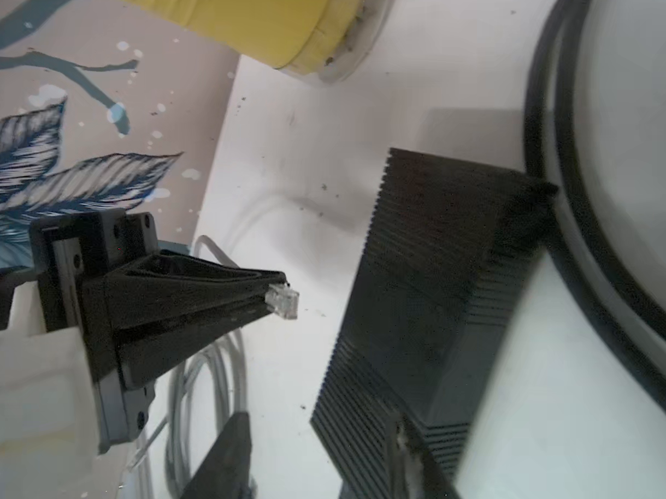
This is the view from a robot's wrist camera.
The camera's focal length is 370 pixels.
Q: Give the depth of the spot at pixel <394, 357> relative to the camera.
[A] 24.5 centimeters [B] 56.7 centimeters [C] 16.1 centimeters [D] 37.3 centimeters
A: C
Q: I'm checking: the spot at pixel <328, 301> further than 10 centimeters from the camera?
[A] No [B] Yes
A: B
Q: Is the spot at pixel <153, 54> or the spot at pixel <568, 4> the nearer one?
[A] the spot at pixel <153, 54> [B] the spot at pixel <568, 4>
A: B
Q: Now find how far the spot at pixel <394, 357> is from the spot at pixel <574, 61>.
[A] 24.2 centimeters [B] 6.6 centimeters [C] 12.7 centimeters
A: C
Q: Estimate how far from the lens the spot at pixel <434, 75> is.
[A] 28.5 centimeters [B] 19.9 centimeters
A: B
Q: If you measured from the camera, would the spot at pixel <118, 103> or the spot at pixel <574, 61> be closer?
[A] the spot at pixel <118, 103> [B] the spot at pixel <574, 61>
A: B
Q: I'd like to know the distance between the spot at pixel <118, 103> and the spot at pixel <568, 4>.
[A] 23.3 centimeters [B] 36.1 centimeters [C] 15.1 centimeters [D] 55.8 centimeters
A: D
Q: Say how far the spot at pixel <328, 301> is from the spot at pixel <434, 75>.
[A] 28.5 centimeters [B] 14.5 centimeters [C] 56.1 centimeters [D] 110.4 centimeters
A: B
